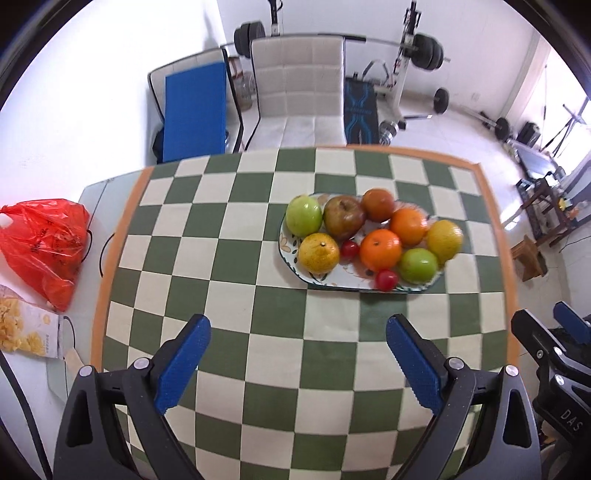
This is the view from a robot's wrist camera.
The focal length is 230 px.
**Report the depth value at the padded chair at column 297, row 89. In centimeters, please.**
Roughly 83 cm.

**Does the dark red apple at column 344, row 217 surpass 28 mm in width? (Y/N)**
Y

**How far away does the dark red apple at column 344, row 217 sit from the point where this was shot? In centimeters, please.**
Approximately 31 cm.

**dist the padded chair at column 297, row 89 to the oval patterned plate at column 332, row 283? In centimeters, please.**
Estimated: 92 cm.

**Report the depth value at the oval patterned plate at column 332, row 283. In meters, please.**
About 0.32 m.

